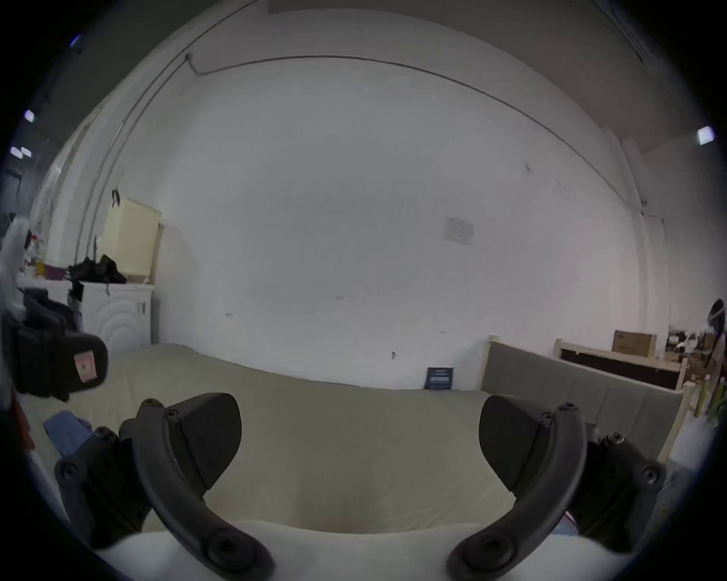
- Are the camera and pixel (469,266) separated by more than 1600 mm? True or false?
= false
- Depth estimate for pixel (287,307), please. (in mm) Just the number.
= 1120
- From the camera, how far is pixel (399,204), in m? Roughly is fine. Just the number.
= 1.15
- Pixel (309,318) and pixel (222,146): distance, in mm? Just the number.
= 1339
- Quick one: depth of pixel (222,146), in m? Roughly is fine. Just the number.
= 1.05
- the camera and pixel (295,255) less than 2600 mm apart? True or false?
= true
